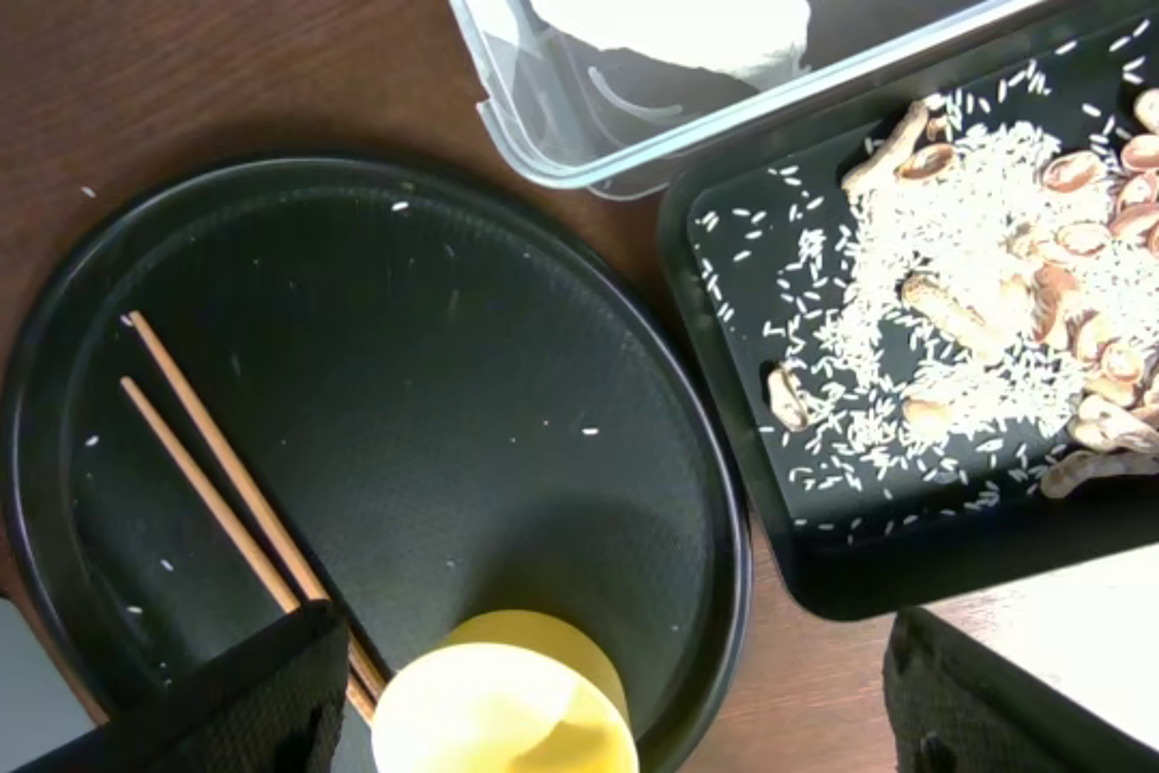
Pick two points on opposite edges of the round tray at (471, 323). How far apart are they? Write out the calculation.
True span ≈ 34.3 cm
Opposite edges: (3, 404), (738, 494)
Span in pixels = √((738 - 3)² + (494 - 404)²) = 740 px
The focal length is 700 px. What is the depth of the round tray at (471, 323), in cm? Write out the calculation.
Depth = focal length × true span / span in pixels = 700 × 34.3 / 740 = 32.4 cm
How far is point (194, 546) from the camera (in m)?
0.354
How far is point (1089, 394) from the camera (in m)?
0.274
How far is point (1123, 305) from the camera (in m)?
0.265
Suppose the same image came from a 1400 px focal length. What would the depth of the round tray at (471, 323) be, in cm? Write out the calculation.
Depth = focal length × true span / span in pixels = 1400 × 34.3 / 740 = 64.9 cm
